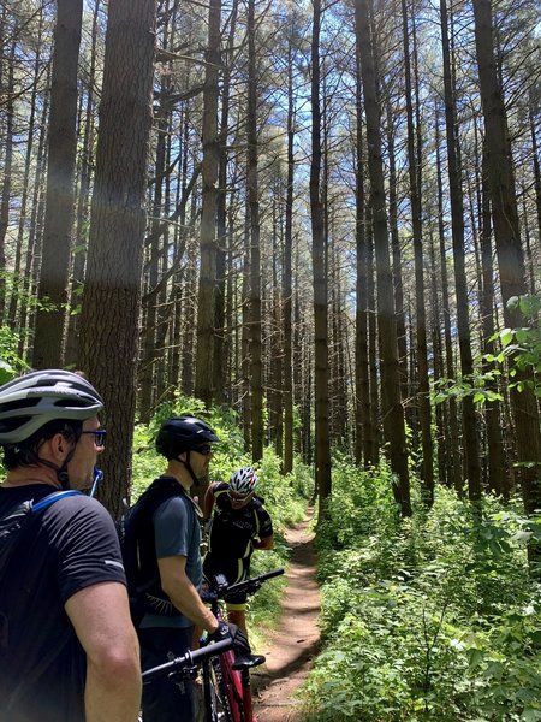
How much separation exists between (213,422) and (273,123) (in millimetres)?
12415

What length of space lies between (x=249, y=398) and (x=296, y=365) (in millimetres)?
9102

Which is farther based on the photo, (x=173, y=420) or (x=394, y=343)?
(x=394, y=343)

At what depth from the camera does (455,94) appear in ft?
42.1

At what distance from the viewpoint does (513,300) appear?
11.8ft

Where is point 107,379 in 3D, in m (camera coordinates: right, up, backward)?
(-1.20, -0.14, -3.83)

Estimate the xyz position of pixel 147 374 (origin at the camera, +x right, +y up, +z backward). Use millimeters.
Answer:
(-3915, -439, -16500)

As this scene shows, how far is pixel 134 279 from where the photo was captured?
403 centimetres

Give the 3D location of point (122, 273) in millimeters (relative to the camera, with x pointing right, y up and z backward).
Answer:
(-1136, 667, -3975)

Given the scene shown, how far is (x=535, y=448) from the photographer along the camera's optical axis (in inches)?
238

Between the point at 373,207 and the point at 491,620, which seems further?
the point at 373,207

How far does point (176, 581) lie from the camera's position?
2312 millimetres

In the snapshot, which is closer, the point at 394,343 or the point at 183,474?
the point at 183,474

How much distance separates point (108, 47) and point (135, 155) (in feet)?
3.17

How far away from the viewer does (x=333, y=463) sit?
2242 centimetres

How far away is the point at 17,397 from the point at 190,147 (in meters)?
14.8

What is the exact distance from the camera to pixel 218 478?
25.6ft

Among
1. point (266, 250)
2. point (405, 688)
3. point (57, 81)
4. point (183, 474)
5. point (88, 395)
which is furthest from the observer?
point (266, 250)

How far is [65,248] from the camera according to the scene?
7.12 meters

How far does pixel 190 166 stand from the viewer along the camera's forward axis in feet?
60.4

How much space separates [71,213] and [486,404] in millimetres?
9357

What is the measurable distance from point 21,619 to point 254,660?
1827 mm

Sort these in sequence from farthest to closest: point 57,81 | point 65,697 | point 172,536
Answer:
point 57,81 > point 172,536 > point 65,697
